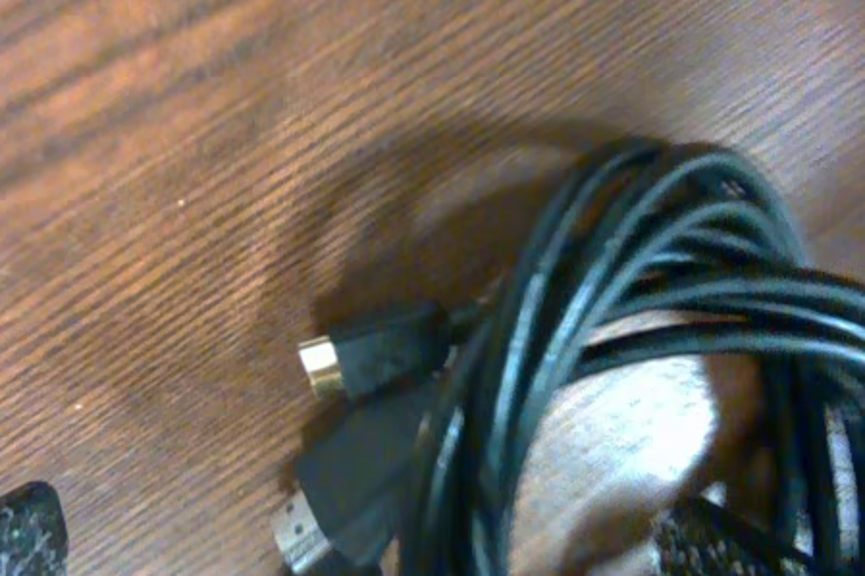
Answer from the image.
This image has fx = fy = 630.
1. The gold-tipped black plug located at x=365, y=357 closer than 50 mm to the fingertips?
yes
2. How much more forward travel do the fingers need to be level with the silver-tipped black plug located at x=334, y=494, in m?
0.016 m
